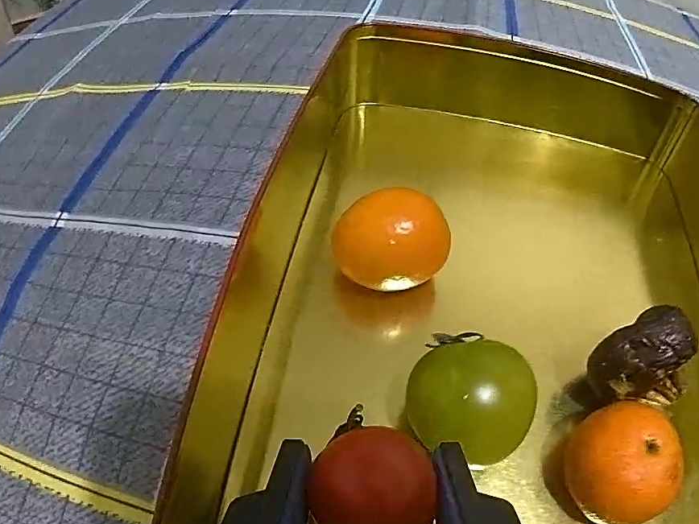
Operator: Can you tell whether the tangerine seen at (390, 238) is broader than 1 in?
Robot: yep
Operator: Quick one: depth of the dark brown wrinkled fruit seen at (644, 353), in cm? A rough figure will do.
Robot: Close to 13 cm.
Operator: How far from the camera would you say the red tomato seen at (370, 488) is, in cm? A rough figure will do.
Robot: Close to 10 cm.
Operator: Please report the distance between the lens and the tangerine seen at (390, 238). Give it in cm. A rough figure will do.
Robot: Looks like 15 cm.
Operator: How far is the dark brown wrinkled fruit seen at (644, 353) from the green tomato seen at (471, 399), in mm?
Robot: They're about 55 mm apart.
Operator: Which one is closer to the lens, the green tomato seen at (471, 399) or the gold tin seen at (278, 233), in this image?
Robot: the green tomato
